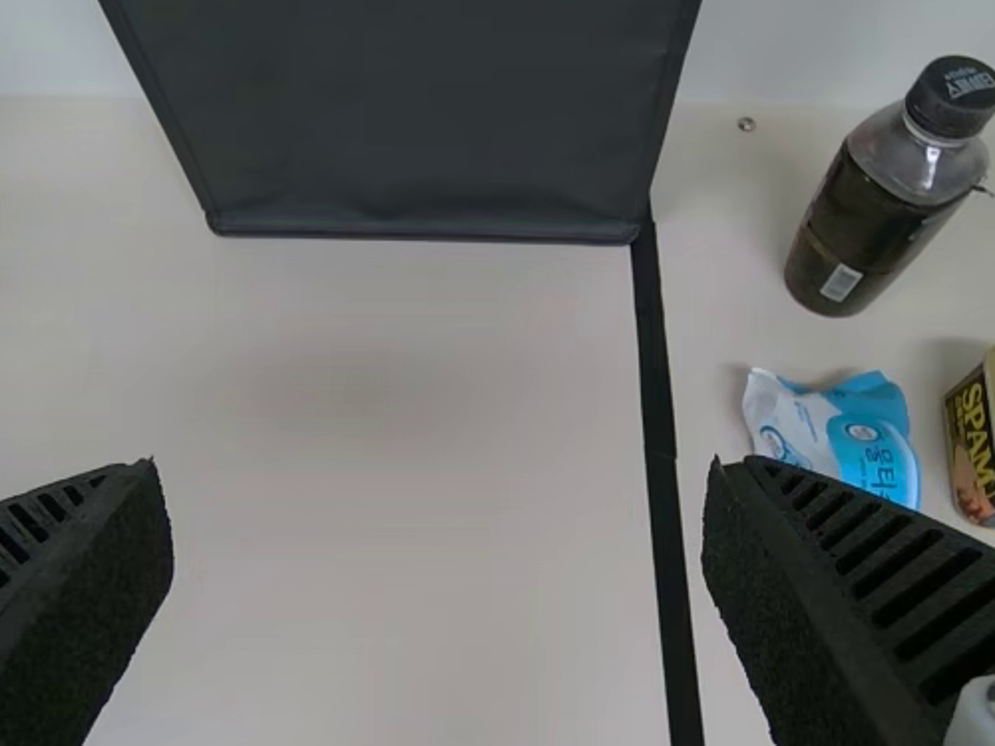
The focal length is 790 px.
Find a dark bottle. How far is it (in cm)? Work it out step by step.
Pixel: (880, 213)
Endpoints: (846, 136), (939, 229)
Size in the image = sqrt((939 - 846)^2 + (229 - 136)^2) = 132 px
Real size: about 7.2 cm
Depth = focal length * real size / size in the image = 790 * 7.2 / 132 = 43.1 cm
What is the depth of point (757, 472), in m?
0.10
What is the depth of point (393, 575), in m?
0.44
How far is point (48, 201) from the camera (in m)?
0.55
